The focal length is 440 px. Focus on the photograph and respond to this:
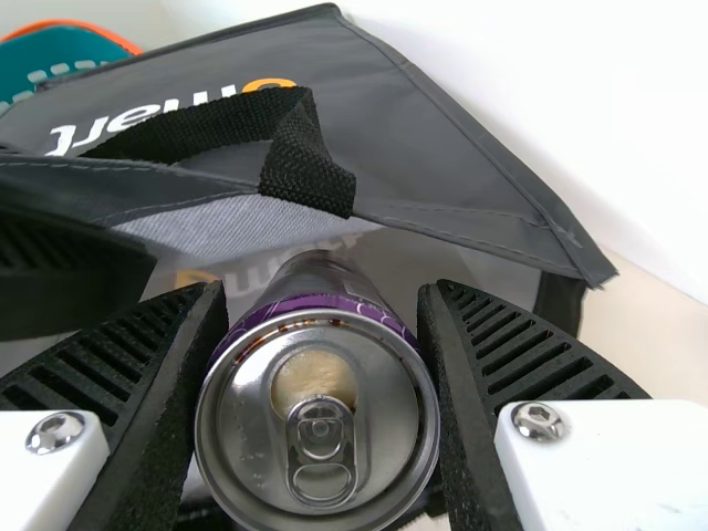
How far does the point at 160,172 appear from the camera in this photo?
12.8 centimetres

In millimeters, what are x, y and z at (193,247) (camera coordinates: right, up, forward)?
(-57, 6, 153)

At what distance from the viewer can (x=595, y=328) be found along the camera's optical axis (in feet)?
1.158

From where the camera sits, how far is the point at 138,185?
13.1 centimetres

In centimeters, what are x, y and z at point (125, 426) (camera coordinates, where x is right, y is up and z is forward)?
(-3.7, -2.6, 7.0)

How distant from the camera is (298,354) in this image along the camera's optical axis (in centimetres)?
9.3

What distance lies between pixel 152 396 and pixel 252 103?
0.158 meters

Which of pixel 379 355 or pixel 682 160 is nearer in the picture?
pixel 379 355

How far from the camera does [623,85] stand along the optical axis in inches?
11.36

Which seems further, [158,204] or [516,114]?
[516,114]

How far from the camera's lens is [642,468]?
0.056 m

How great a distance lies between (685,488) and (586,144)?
34.0cm

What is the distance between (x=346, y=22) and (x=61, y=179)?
1.203 feet

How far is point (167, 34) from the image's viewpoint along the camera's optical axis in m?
0.712

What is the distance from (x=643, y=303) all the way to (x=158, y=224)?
14.86 inches

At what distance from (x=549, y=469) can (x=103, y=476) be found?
6.2cm

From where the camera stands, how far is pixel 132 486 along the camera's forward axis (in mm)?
62

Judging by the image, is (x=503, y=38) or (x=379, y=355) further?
(x=503, y=38)

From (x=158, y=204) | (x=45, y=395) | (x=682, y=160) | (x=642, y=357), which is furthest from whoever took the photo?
(x=642, y=357)

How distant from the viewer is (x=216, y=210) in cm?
14.9

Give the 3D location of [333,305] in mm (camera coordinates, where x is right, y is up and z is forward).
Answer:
(-5, -9, 96)

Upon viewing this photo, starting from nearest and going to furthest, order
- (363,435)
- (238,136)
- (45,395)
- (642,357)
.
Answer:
(45,395) < (363,435) < (238,136) < (642,357)

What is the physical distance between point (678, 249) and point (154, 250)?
377mm
